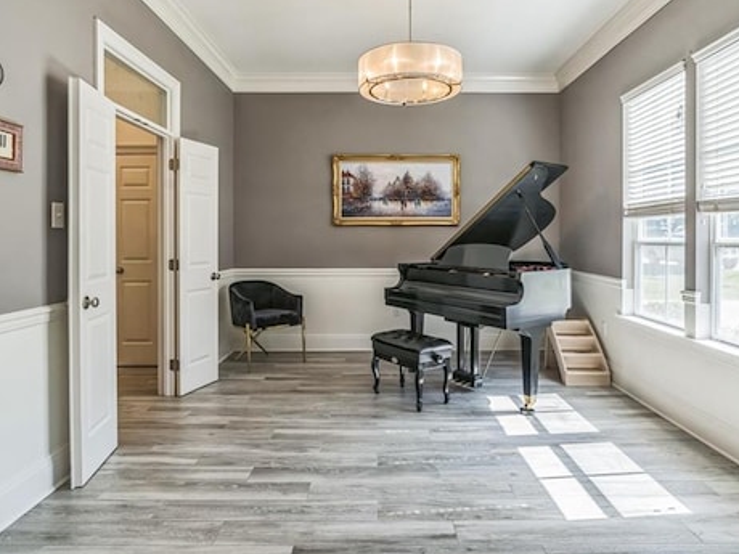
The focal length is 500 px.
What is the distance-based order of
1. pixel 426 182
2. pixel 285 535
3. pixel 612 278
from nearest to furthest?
pixel 285 535
pixel 612 278
pixel 426 182

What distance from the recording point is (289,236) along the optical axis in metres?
5.58

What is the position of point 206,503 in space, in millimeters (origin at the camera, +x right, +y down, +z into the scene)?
(-759, 1055, 2366)

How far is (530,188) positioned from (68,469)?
3.25 metres

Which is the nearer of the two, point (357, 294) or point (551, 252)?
point (551, 252)

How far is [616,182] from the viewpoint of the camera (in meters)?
4.15

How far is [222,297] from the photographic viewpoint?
5.28 metres

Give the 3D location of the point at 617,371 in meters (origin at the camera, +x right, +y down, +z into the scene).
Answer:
(2.09, 0.79, 4.15)

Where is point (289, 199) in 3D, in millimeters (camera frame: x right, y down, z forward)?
(-876, -857, 5546)

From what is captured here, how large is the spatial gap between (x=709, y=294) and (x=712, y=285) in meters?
0.06

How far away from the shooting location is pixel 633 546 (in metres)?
1.98

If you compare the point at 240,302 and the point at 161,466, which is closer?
the point at 161,466

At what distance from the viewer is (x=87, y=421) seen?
8.60ft

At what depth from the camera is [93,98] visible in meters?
2.64

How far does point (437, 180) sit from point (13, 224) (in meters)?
4.04

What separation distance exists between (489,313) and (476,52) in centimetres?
264

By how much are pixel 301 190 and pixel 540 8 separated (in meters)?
2.93

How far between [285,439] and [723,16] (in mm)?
3588

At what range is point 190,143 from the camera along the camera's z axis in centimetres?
409

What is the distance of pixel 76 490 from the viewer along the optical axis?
252 centimetres

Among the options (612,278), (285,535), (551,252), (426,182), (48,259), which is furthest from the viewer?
(426,182)

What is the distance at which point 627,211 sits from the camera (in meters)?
3.98

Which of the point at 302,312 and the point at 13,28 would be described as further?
the point at 302,312
